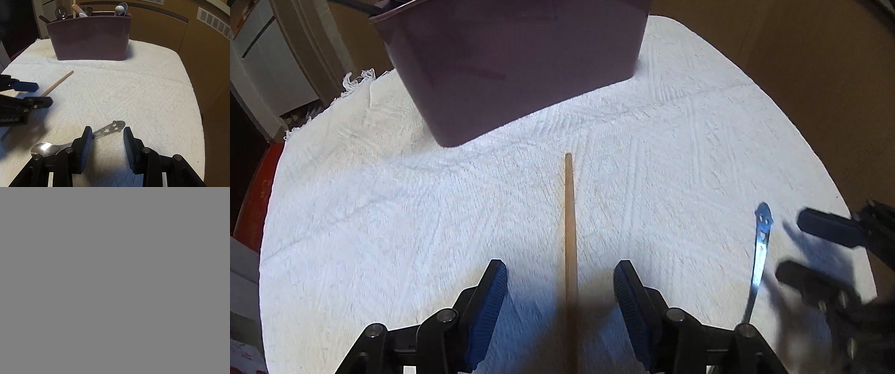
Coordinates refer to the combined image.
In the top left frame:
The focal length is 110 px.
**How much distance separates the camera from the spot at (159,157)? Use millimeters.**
Depth: 69 millimeters.

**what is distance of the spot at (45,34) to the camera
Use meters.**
Roughly 1.722 meters from the viewpoint.

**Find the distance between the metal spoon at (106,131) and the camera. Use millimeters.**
140 millimeters from the camera.

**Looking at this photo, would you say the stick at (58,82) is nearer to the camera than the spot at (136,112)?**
No.

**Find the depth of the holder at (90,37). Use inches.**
7.9 inches, roughly.

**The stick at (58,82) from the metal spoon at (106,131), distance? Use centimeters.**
Somewhere around 13.7 centimeters.

